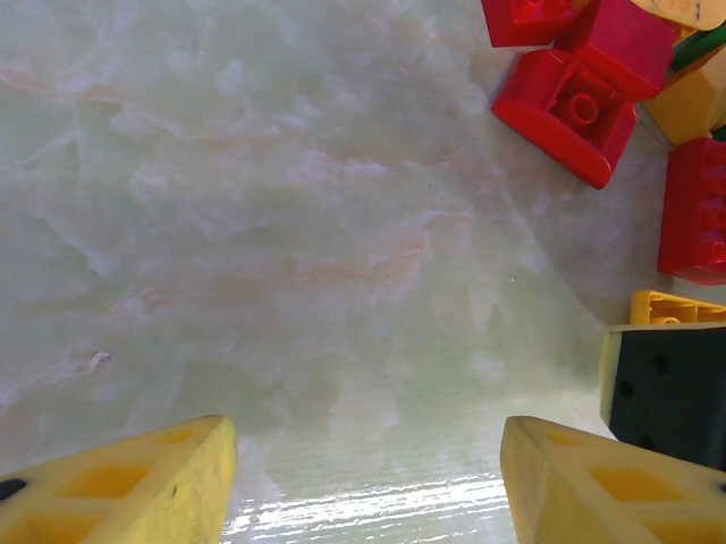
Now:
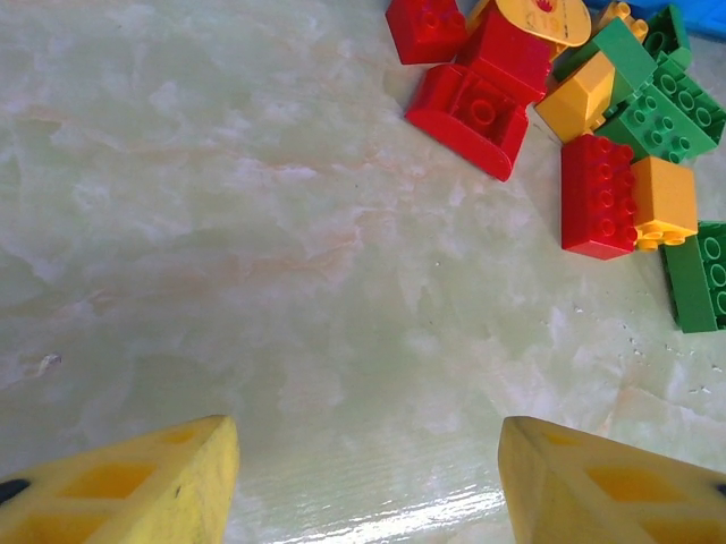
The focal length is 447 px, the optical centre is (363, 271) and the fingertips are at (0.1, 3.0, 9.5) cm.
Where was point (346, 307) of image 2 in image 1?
[408, 322]
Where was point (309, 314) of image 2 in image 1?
[368, 327]
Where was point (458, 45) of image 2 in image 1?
[561, 27]
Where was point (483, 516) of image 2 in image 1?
out of view
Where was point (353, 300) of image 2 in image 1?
[416, 315]
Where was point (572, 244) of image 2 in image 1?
[671, 266]
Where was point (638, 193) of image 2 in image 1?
out of view
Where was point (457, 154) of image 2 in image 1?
[548, 155]
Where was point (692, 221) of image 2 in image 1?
out of view
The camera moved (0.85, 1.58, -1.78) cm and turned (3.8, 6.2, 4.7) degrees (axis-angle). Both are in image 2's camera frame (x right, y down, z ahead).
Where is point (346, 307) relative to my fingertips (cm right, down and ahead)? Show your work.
Match in image 1: (408, 322)
Lens distortion: small
With the camera's turn undone = (408, 322) rotated by (-3.8, -6.2, -4.7) degrees = (365, 350)
Shift in y = 350 - 307 = 43 px
Pixels from centre = 350 - 271 = 79 px
Depth = (focal length * move down - pixels from centre * move ahead) / shift = (447 * 1.58 - 79 * (-1.78)) / 43 = (706.26 - (-140.62)) / 43 = 846.88 / 43 = 19.7 cm
Right of the camera = (x - centre x) * depth / focal length = (346 - 363) * 19.7 / 447 = -0.7 cm
Down from the camera = (y - centre y) * depth / focal length = (307 - 271) * 19.7 / 447 = 1.6 cm
Offset = (right, down, depth) - fingertips = (-0.7, 1.6, 19.7) - (0.1, 3.0, 9.5) = (-0.8, -1.4, 10.2) cm
Would the fingertips close on that exact spot? no
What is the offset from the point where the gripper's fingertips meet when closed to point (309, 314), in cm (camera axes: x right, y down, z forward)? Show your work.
Match in image 1: (368, 327)
Lens distortion: small
With the camera's turn undone = (368, 327) rotated by (-3.8, -6.2, -4.7) degrees = (325, 359)
Shift in y = 359 - 314 = 45 px
Pixels from centre = 359 - 271 = 88 px
Depth = (focal length * move down - pixels from centre * move ahead) / shift = (447 * 1.58 - 88 * (-1.78)) / 45 = (706.26 - (-156.64)) / 45 = 862.9 / 45 = 19.2 cm
Right of the camera = (x - centre x) * depth / focal length = (309 - 363) * 19.2 / 447 = -2.3 cm
Down from the camera = (y - centre y) * depth / focal length = (314 - 271) * 19.2 / 447 = 1.8 cm
Offset = (right, down, depth) - fingertips = (-2.3, 1.8, 19.2) - (0.1, 3.0, 9.5) = (-2.4, -1.2, 9.7) cm
Would the fingertips close on that exact spot? no
